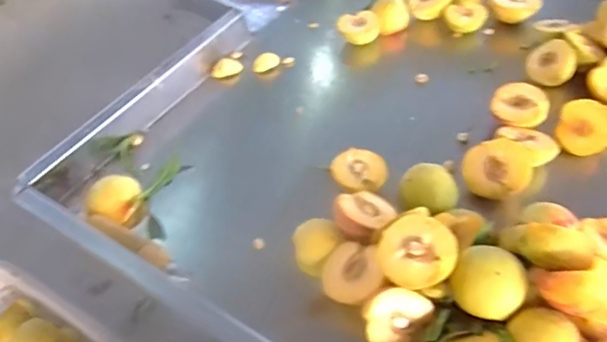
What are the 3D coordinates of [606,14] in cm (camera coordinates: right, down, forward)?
(40.9, -21.2, 71.5)

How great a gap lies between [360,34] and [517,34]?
0.744ft

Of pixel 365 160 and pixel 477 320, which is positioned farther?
pixel 365 160

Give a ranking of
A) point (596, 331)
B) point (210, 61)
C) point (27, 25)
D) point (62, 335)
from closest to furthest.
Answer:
point (596, 331) → point (62, 335) → point (210, 61) → point (27, 25)

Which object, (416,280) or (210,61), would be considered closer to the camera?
(416,280)

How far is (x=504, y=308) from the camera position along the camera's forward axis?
1.463ft

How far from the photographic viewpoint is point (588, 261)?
17.39 inches

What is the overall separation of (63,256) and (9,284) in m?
0.284

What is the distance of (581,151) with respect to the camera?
0.599 m

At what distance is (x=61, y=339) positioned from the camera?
2.346 ft

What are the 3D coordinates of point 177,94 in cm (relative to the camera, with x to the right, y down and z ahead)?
(-18.0, -10.9, 75.8)

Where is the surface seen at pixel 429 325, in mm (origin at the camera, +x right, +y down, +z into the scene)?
(111, 137, 469)

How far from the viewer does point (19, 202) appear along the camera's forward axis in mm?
582

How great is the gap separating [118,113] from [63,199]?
12.8cm

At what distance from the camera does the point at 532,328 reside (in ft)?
1.424

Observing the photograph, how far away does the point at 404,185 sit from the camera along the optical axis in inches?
23.07

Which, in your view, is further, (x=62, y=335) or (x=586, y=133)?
(x=62, y=335)

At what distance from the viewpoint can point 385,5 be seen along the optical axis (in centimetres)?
81.2

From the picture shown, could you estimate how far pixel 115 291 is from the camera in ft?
3.439

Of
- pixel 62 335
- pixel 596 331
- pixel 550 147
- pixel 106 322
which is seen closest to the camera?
pixel 596 331

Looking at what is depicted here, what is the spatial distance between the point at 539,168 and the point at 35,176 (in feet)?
1.869

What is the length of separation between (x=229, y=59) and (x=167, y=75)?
0.106m

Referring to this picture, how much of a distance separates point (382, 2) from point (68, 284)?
0.799 meters
